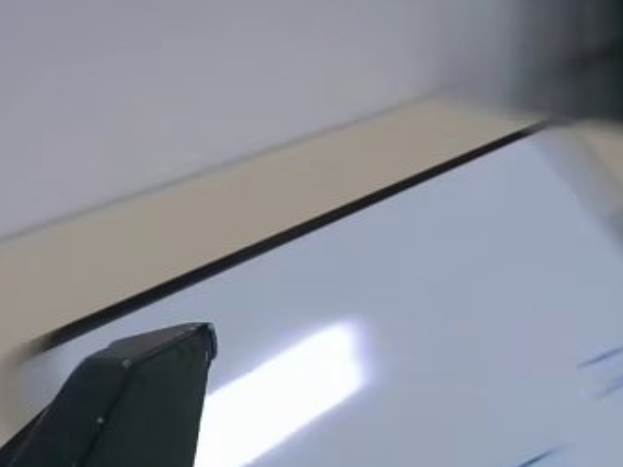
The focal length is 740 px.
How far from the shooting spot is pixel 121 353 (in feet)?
0.277

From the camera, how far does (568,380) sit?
11.92 inches

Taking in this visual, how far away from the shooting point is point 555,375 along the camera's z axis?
0.302 m

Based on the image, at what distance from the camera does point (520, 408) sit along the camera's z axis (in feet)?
0.946
